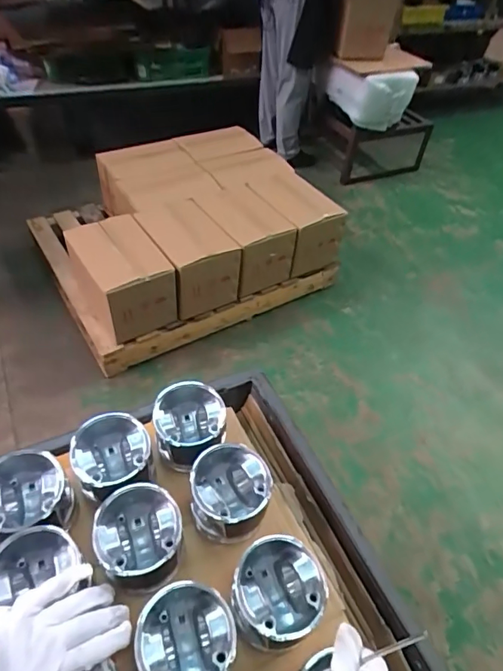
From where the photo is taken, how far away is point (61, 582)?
0.43 m

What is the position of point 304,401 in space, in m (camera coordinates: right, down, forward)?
(0.175, 0.219, 1.521)

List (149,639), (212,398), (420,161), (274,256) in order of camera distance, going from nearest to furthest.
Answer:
1. (149,639)
2. (212,398)
3. (274,256)
4. (420,161)

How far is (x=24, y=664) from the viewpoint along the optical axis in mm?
379

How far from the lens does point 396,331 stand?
1764 millimetres

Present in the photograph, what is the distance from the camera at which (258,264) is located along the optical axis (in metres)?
1.58

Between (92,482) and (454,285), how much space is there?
172.1 centimetres

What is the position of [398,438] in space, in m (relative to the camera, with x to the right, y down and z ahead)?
(0.449, 0.314, 1.399)

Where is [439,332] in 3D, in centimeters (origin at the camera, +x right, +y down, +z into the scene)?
(71.8, -1.0, 174.8)

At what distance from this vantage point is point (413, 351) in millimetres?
1705

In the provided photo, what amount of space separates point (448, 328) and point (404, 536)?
2.753ft

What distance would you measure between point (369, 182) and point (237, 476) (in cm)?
218.1

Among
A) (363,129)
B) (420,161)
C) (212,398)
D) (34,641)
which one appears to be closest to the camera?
(34,641)

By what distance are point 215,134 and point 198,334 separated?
2.858 ft

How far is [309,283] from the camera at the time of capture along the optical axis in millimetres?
1792

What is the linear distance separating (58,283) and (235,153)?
32.90 inches

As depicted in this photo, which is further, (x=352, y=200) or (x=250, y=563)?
(x=352, y=200)

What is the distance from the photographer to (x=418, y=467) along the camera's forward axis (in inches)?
53.44

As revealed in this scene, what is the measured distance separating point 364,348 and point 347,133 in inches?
44.28

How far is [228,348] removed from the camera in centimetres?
166.0

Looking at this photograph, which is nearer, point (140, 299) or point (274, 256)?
point (140, 299)

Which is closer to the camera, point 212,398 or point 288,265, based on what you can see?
point 212,398

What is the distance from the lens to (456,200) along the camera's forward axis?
2.27 meters
